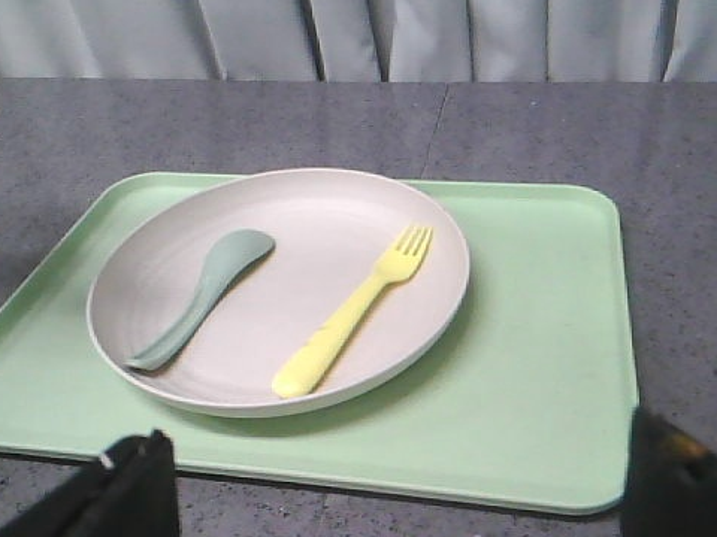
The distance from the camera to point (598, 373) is 15.2 inches.
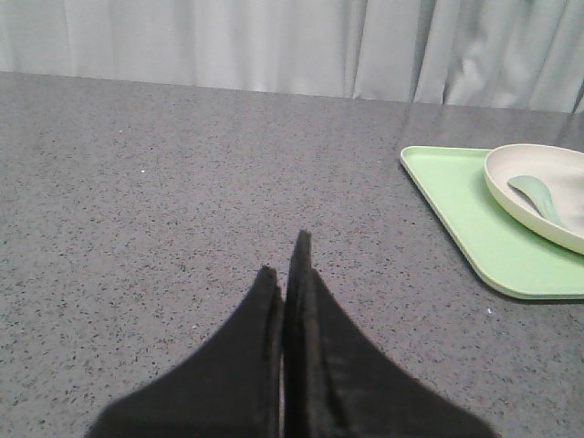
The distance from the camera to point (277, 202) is 18.1 inches.
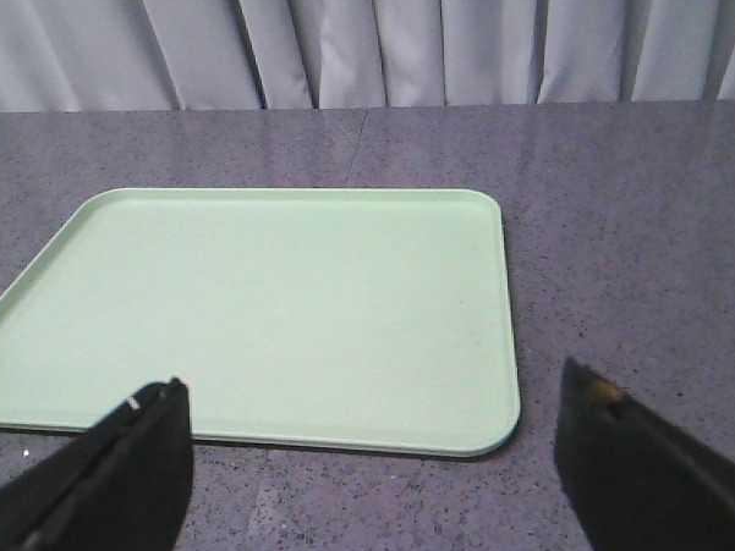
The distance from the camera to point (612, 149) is 23.2 inches.
